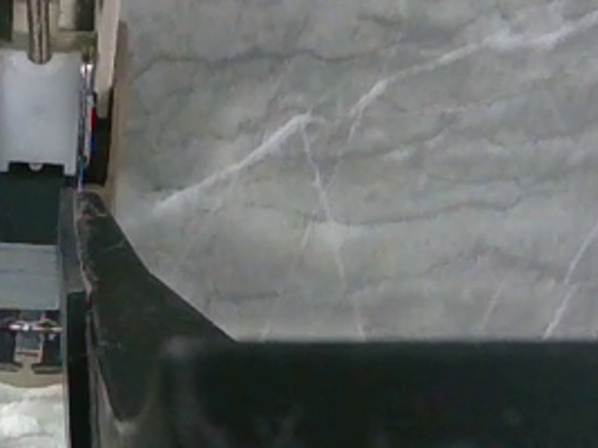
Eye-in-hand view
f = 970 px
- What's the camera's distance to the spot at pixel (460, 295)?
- About 0.19 m
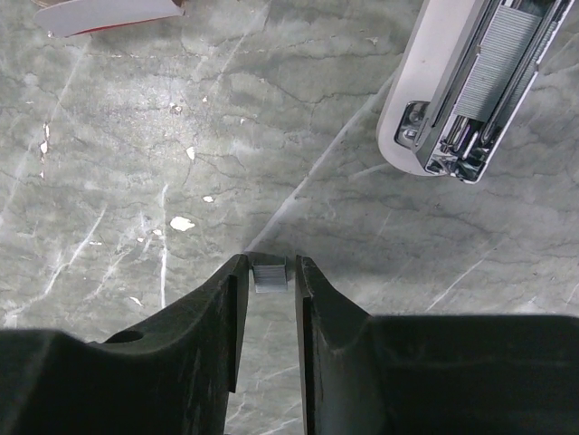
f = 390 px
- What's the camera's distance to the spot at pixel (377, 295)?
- About 0.16 m
